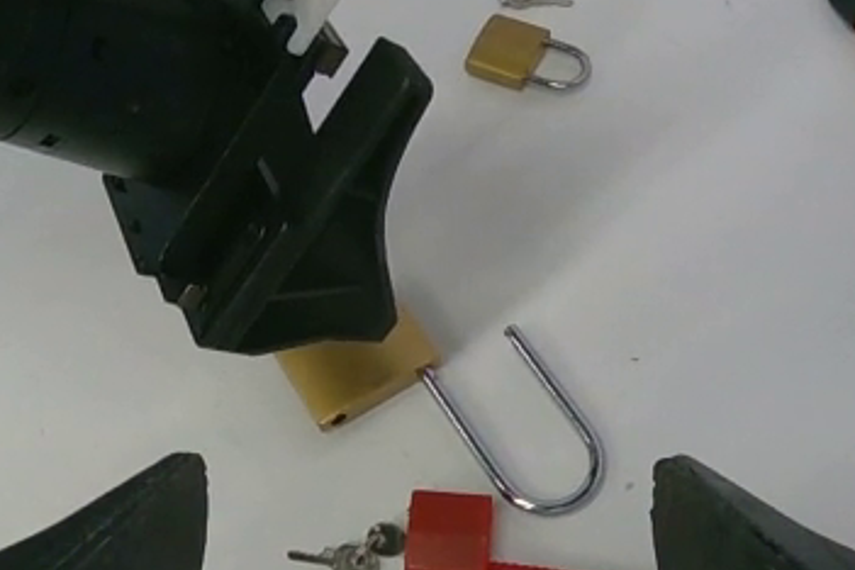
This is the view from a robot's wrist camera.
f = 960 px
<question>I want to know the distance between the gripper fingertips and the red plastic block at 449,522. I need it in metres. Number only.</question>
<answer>0.206</answer>
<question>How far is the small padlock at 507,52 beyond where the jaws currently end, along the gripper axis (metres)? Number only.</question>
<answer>0.334</answer>
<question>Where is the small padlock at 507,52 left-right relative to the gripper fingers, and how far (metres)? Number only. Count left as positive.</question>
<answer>-0.036</answer>
